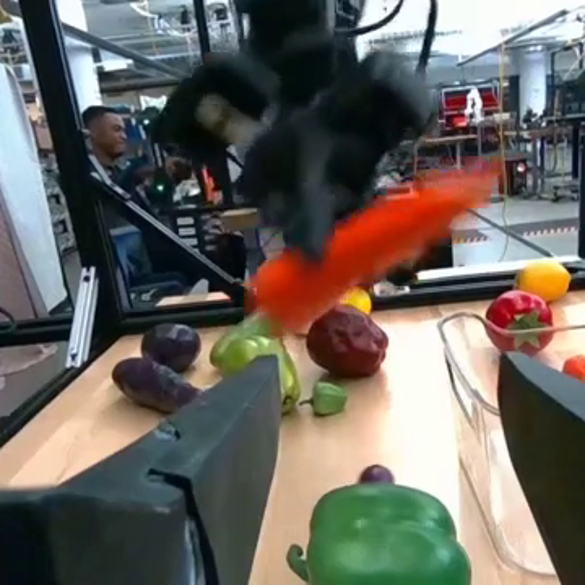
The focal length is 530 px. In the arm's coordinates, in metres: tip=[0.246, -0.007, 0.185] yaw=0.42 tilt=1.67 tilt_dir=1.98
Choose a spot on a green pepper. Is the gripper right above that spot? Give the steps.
Green pepper: at (384, 535)
Where the gripper would land: below the image
Offset right in the image ≈ 0.002 m
Offset up in the image ≈ 0.105 m
Image right, in the arm's axes = (cos(yaw), sin(yaw)) = (cos(0.42), sin(0.42)) = (0.913, 0.408)
Image up, in the arm's axes = (-sin(yaw), cos(yaw)) = (-0.408, 0.913)
Move = offset right × image right + offset up × image up = 0.002 × (0.913, 0.408) + 0.105 × (-0.408, 0.913) = (-0.041, 0.097) m
Target = tip + move = (0.246, -0.007) + (-0.041, 0.097) = (0.205, 0.090) m
Length of the move = √((-0.041)² + 0.097²) = 0.105 m
Lined up (within 0.02 m)? 0.105 ≥ 0.02, so no
